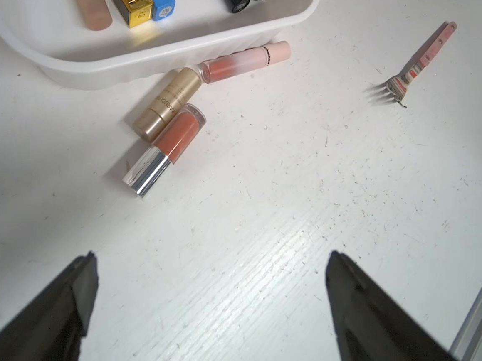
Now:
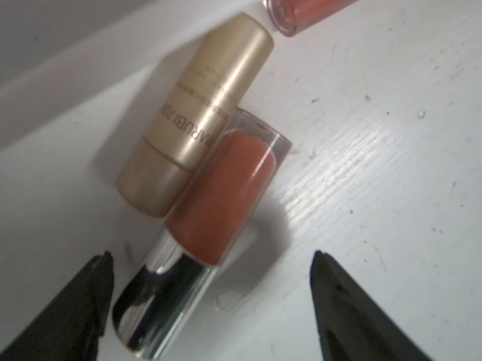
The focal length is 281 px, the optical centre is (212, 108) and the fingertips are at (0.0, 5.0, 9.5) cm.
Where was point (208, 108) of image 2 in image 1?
[176, 99]
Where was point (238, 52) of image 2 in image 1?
[188, 81]
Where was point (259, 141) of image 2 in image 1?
[194, 116]
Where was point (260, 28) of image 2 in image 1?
[197, 75]
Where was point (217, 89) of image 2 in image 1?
[179, 93]
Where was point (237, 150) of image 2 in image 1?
[185, 118]
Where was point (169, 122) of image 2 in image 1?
[160, 101]
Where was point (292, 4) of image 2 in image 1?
[209, 70]
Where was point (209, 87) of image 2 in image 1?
[177, 91]
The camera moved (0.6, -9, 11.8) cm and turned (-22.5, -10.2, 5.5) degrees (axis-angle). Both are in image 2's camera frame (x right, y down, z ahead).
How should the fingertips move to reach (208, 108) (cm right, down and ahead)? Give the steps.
In image 1: (176, 99)
Lens distortion: small
Corrected for the turn = (176, 99) rotated by (22.5, 10.2, -5.5) degrees = (219, -17)
Shift in y = -17 − 108 = -125 px
Pixels from centre = -17 − 108 = -125 px
Depth = (focal length × move down − pixels from centre × move ahead) / shift = (281 × (-9) − (-125) × 11.8) / (-125) = (-2529 − (-1475)) / (-125) = -1054 / (-125) = 8.4 cm
Right of the camera = (x − centre x) × depth / focal length = (208 − 212) × 8.4 / 281 = -0.1 cm
Down from the camera = (y − centre y) × depth / focal length = (108 − 108) × 8.4 / 281 = 0.0 cm
Offset = (right, down, depth) − fingertips = (-0.1, 0.0, 8.4) − (0.0, 5.0, 9.5) = (-0.1, -5.0, -1.1) cm
Between the fingers? no
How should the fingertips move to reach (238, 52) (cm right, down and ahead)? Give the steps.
In image 1: (188, 81)
Lens distortion: small
Corrected for the turn = (188, 81) rotated by (22.5, 10.2, -5.5) degrees = (230, -41)
Shift in y = -41 − 52 = -93 px
Pixels from centre = -41 − 108 = -149 px
Depth = (focal length × move down − pixels from centre × move ahead) / shift = (281 × (-9) − (-149) × 11.8) / (-93) = (-2529 − (-1758.2)) / (-93) = -770.8 / (-93) = 8.3 cm
Right of the camera ≈ 0.8 cm
Down from the camera ≈ -1.5 cm
Offset = (right, down, depth) − fingertips = (0.8, -1.5, 8.3) − (0.0, 5.0, 9.5) = (0.8, -6.5, -1.2) cm
Between the fingers? no
